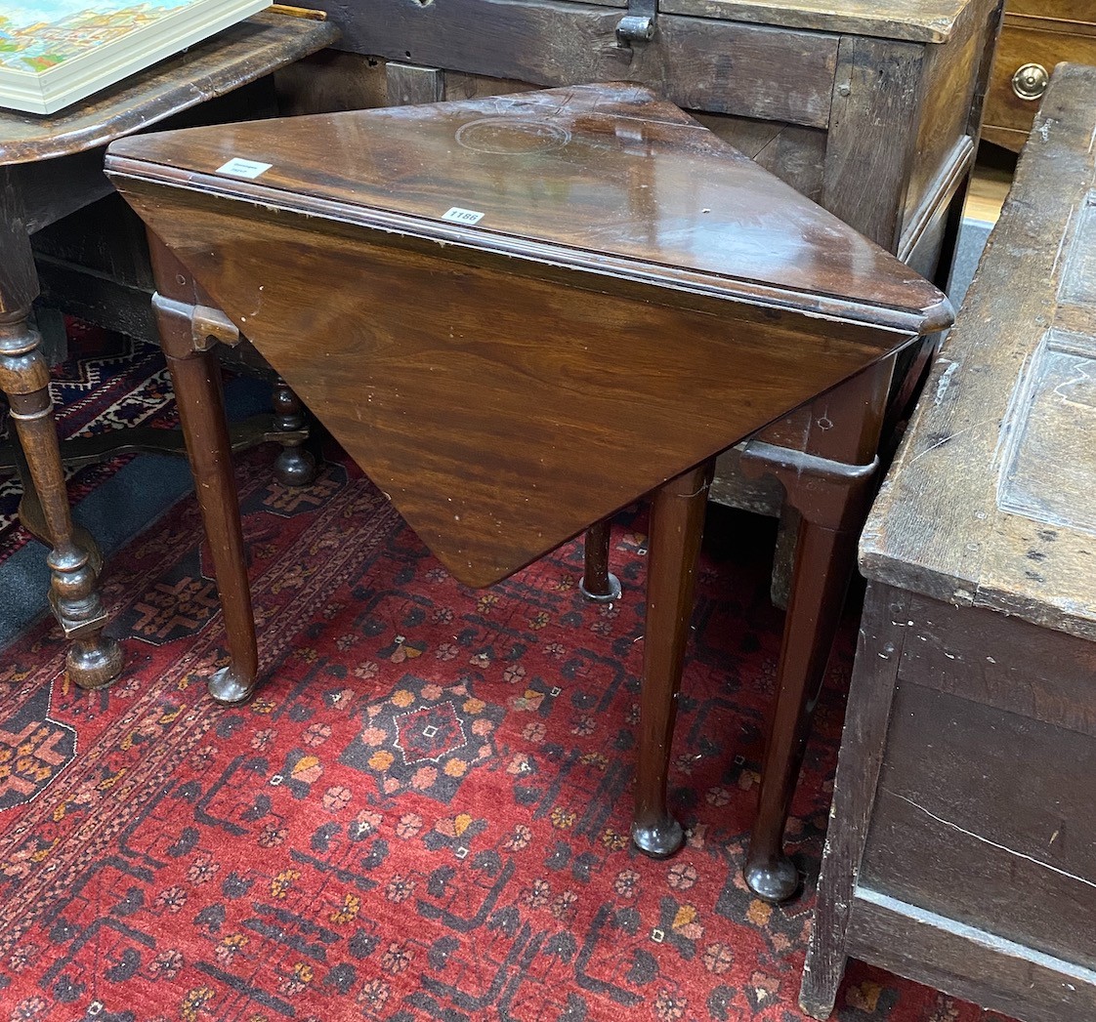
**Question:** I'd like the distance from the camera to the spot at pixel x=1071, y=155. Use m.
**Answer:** 2.38

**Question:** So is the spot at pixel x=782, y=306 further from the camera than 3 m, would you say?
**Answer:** no

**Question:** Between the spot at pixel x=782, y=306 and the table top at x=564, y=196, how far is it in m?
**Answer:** 0.33

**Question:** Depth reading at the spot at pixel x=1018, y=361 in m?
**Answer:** 1.91

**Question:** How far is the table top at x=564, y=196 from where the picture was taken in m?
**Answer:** 1.89

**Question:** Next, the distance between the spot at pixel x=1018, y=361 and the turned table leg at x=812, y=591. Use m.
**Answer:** 0.33

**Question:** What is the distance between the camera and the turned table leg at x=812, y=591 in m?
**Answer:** 1.92

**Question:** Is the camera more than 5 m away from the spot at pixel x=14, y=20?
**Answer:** no

